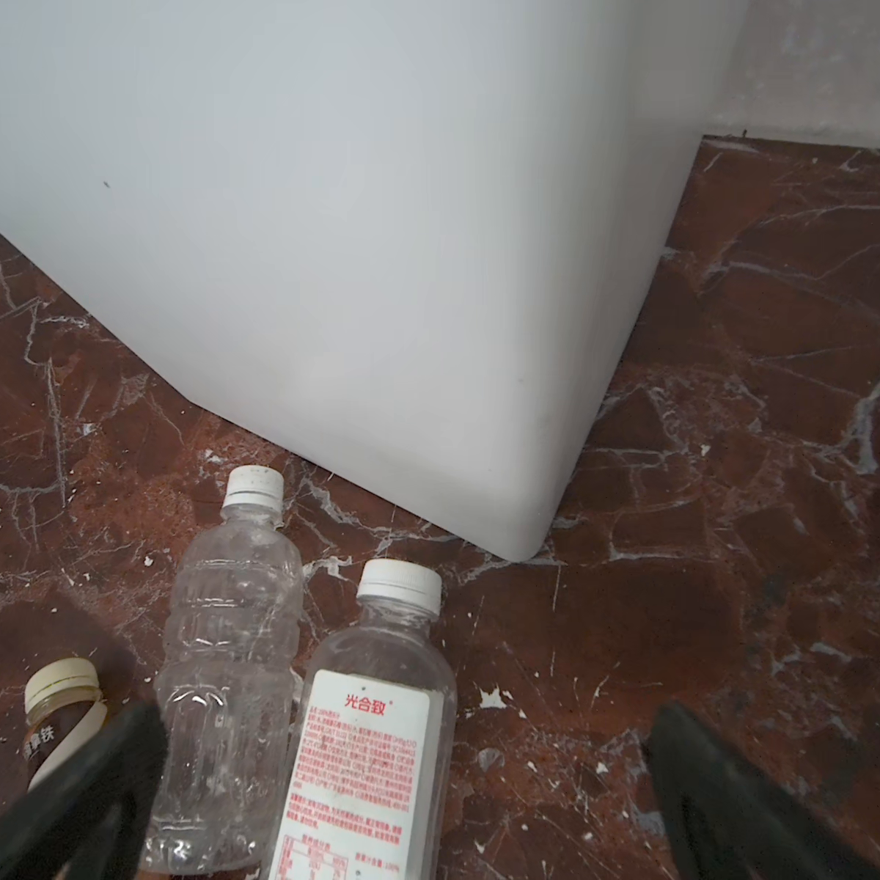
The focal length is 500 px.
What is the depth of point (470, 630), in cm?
25.2
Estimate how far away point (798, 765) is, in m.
0.20
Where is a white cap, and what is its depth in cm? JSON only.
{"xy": [395, 578], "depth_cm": 22.7}
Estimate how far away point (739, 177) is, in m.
0.34
